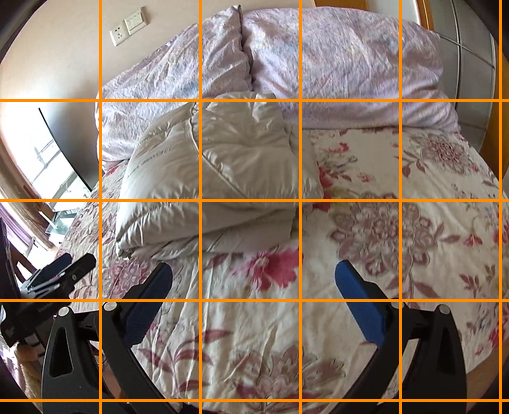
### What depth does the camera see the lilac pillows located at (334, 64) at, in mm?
310 millimeters

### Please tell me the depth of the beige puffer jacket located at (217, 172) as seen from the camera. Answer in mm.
189 millimeters

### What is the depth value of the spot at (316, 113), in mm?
389 millimeters

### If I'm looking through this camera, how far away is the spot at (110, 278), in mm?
257 millimeters

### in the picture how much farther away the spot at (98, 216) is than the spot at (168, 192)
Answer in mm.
212 millimeters

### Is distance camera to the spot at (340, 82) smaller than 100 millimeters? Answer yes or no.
no

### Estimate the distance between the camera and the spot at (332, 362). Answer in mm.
133 millimeters

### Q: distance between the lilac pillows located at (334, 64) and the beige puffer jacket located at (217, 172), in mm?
361 millimeters

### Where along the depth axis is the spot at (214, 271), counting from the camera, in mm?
230 millimeters

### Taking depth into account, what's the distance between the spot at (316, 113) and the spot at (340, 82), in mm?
95 millimeters

